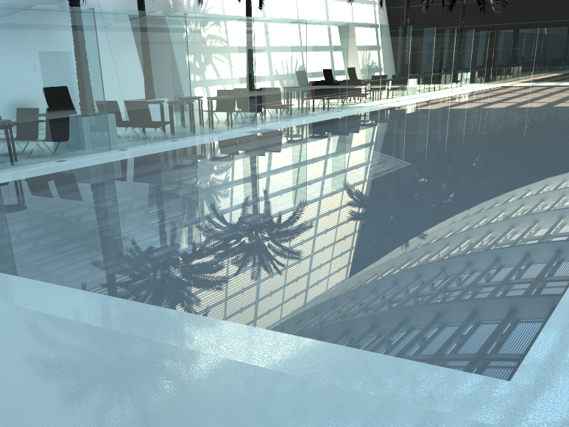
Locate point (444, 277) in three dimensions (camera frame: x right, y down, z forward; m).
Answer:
(1.29, 0.52, 5.26)

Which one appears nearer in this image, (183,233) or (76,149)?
(183,233)

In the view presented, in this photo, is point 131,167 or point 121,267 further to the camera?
point 131,167

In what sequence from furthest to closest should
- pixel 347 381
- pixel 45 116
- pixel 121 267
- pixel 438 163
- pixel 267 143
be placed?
1. pixel 267 143
2. pixel 45 116
3. pixel 438 163
4. pixel 121 267
5. pixel 347 381

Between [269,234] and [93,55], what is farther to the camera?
[93,55]

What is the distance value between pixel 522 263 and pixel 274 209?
325 cm

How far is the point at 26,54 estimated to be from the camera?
12088 millimetres

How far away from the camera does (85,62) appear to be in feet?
43.6

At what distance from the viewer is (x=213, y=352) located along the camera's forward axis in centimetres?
383

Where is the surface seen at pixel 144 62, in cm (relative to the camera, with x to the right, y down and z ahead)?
(-303, -316, 1471)

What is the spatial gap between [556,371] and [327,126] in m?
14.8

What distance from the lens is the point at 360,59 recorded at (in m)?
24.0

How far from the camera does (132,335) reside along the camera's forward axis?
406 cm

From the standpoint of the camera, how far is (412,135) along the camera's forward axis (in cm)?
1531

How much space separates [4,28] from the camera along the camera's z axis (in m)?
11.7

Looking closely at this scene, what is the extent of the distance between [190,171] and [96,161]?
2.47m

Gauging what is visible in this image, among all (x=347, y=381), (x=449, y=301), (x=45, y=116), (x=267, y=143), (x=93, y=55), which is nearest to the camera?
(x=347, y=381)

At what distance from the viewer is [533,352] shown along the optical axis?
3.82 meters

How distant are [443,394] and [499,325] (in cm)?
114

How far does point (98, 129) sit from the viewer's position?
44.7ft

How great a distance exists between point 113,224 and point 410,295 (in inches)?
154

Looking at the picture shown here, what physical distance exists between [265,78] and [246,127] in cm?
170

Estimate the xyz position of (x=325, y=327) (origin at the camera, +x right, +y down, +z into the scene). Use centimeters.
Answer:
(28, 75, 426)
